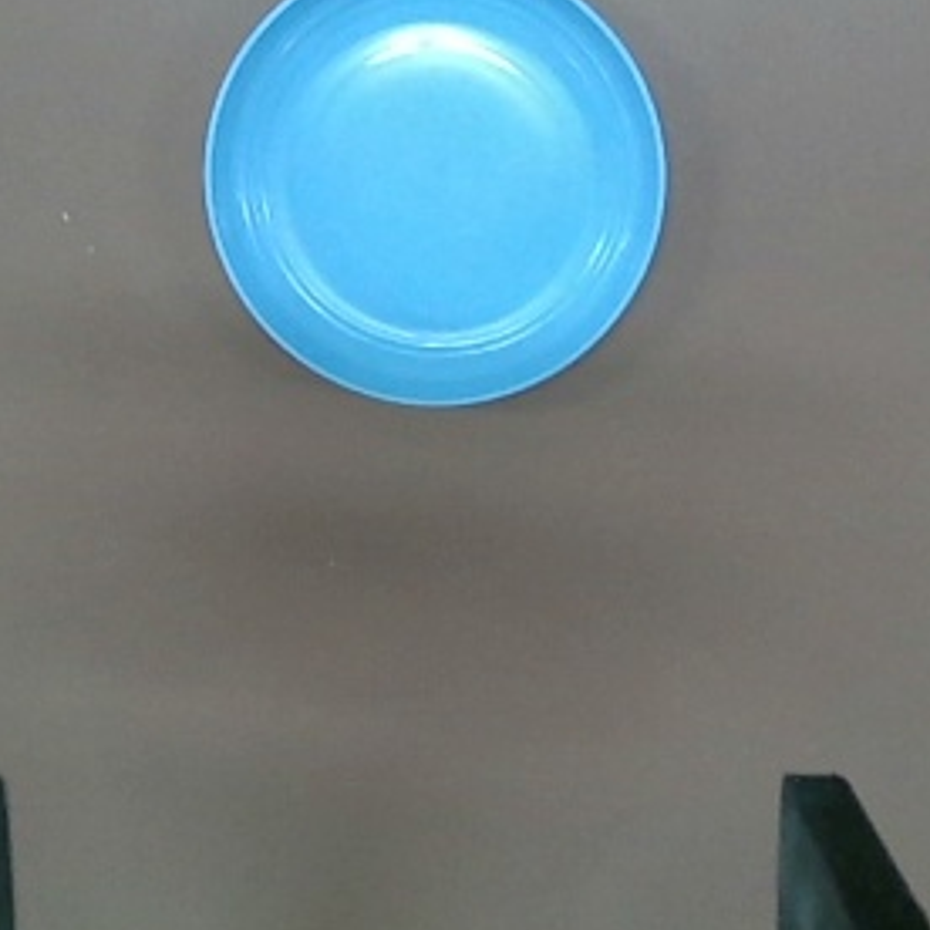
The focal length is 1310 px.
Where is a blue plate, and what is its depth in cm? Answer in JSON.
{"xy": [439, 160], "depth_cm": 57.4}
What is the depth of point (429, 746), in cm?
63.6
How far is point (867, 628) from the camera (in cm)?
62.2
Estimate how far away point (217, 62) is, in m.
0.57
